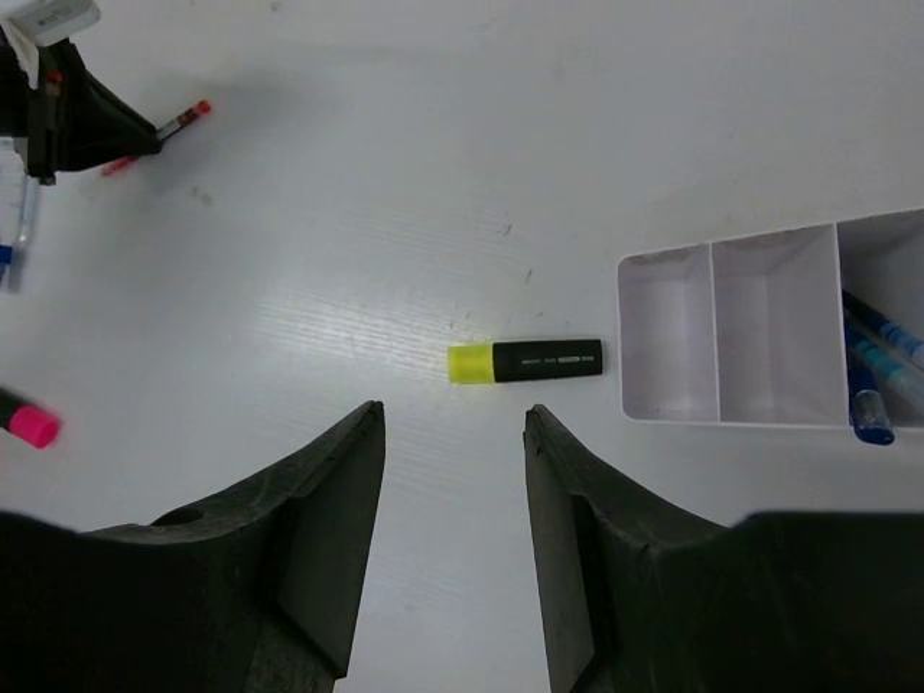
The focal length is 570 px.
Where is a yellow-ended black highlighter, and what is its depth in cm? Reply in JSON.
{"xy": [501, 361], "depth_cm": 38.5}
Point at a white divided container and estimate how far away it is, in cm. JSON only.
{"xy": [729, 324], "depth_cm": 36.6}
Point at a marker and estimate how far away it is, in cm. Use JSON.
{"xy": [33, 425], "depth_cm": 47.2}
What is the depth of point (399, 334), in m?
0.419
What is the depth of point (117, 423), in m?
0.470
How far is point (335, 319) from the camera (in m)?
0.432
